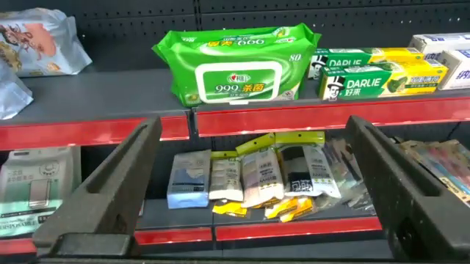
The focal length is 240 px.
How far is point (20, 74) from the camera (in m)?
0.466
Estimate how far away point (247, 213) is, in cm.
69.0
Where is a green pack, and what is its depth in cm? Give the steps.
Pixel: (237, 66)
Edges: (171, 69), (309, 61)
Size in the image = sqrt((309 - 171)^2 + (69 - 61)^2) = 138 px
True size ≈ 18.6 cm
Distance from the camera = focal length * true size / size in the image = 240 * 18.6 / 138 = 32.3 cm
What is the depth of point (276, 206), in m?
0.658
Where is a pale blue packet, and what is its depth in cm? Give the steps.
Pixel: (188, 184)
Edges: (187, 207), (190, 153)
Size in the image = sqrt((190 - 187)^2 + (207 - 153)^2) = 54 px
True size ≈ 17.8 cm
Distance from the camera = focal length * true size / size in the image = 240 * 17.8 / 54 = 79.1 cm
